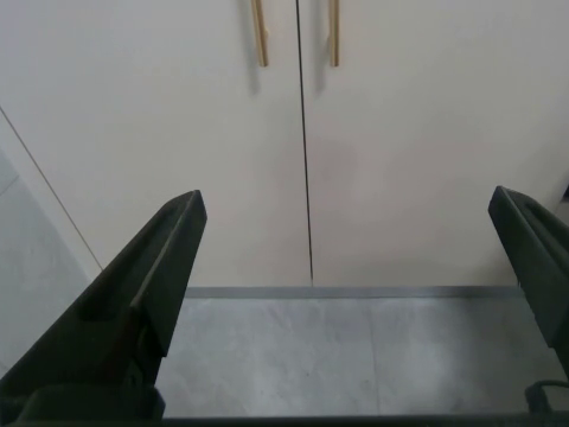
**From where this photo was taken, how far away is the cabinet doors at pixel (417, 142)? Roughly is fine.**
55 cm

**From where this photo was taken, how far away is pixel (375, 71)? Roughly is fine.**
48 cm

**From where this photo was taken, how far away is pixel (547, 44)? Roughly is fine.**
44 cm

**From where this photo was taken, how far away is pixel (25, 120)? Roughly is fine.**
57 cm

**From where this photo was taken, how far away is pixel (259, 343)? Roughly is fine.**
85 cm

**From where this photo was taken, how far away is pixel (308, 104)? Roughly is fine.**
52 cm

